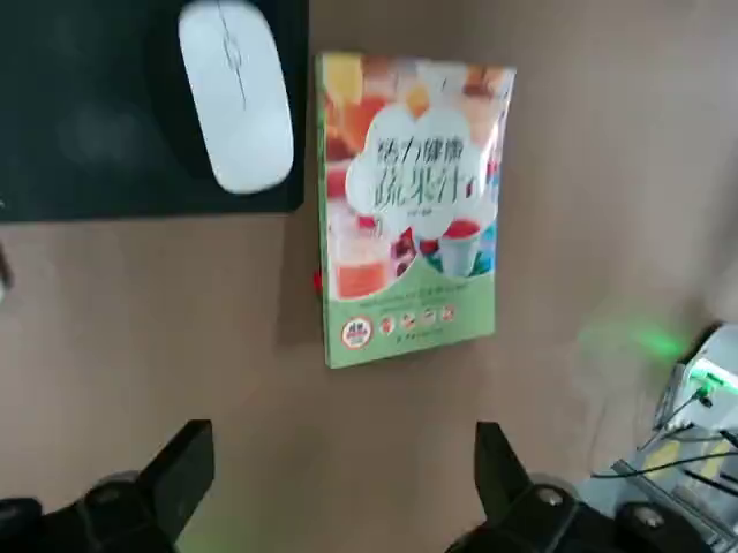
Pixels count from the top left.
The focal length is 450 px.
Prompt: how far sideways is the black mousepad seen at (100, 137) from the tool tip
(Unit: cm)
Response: That's 15.5 cm left.

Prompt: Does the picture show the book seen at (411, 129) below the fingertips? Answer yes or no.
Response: No.

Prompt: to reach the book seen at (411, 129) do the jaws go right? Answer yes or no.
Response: Yes.

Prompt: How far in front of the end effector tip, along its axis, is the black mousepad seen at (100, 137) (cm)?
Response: That'd be 12.2 cm.

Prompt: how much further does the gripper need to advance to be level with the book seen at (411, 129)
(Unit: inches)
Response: The book seen at (411, 129): 8.5 in.

